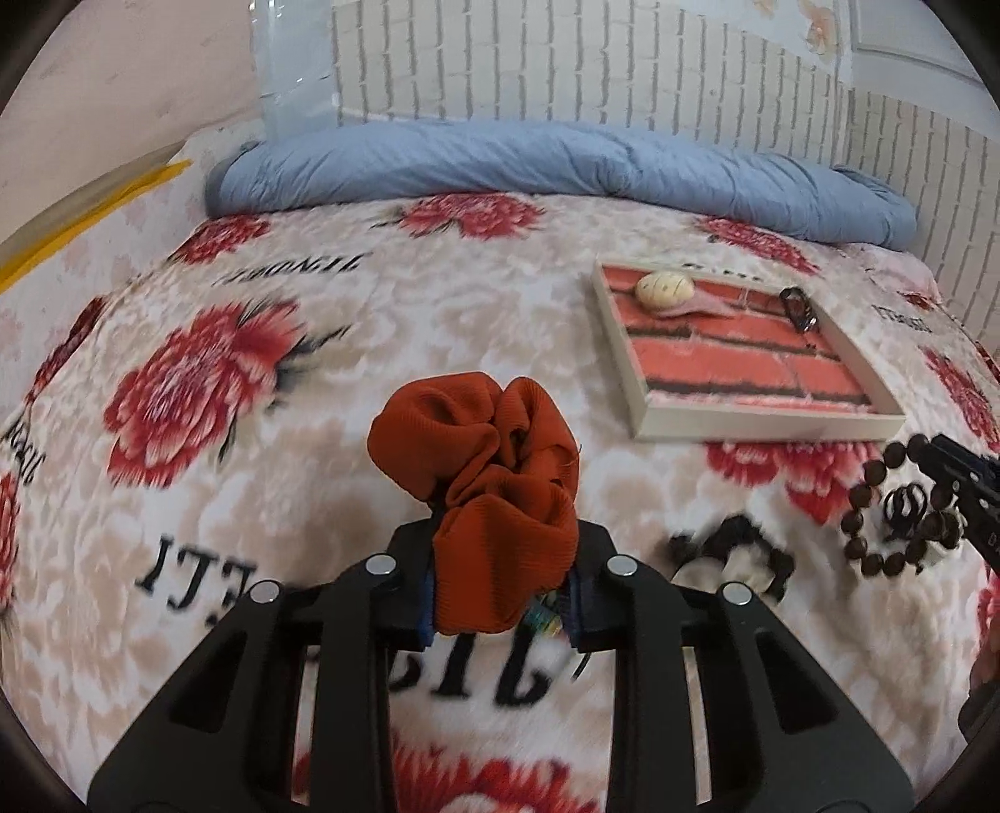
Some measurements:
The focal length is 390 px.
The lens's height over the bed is 19.8 cm.
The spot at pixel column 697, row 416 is 2.6 cm above the bed.
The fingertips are 8.2 cm off the bed.
